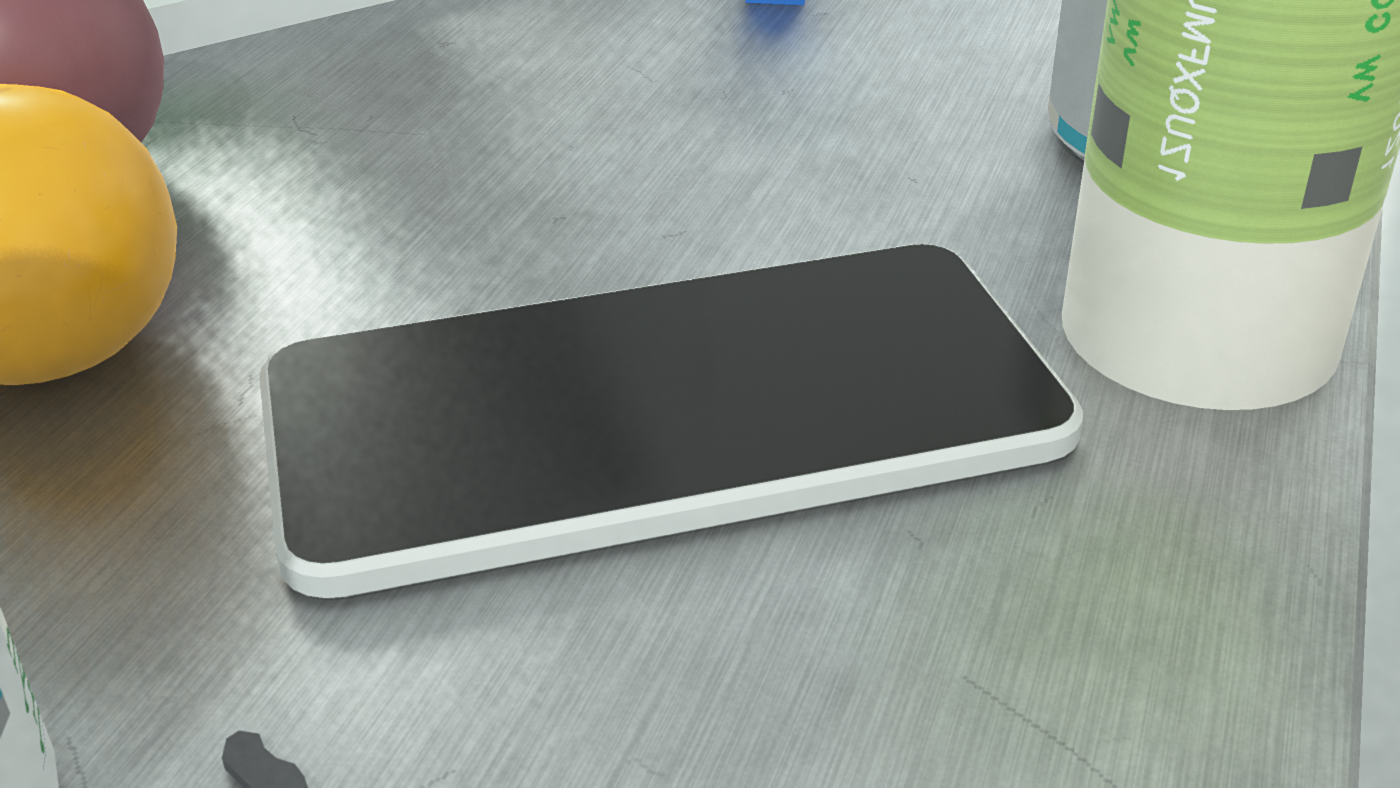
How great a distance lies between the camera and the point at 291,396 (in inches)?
12.64

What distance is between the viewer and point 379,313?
36.1 cm

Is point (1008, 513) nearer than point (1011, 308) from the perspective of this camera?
Yes

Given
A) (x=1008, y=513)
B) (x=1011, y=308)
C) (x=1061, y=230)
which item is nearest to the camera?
(x=1008, y=513)

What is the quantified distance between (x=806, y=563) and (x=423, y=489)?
0.239ft

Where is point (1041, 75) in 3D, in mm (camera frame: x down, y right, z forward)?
(-92, 99, 459)

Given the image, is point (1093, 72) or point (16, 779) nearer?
point (16, 779)

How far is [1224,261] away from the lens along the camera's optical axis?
12.12 inches

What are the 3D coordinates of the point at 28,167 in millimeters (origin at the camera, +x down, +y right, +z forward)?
(-44, -130, 306)

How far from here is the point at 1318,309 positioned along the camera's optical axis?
316mm

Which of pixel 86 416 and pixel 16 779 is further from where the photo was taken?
pixel 86 416

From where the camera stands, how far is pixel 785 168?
41.5 centimetres

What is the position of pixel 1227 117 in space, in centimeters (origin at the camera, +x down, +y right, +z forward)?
(-5.1, 9.7, 29.1)

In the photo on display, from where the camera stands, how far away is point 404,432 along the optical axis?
0.311m

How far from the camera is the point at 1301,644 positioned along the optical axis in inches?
10.75

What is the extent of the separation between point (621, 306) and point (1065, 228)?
0.117m

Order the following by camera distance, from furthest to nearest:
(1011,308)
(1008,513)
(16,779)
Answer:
(1011,308)
(1008,513)
(16,779)

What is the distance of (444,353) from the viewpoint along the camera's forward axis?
1.092 feet

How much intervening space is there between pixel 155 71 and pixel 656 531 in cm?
19.3

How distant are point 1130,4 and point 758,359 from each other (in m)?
0.101

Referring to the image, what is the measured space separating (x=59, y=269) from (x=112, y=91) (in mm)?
86

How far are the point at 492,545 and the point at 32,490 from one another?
9.7 cm

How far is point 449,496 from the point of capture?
29.5 centimetres
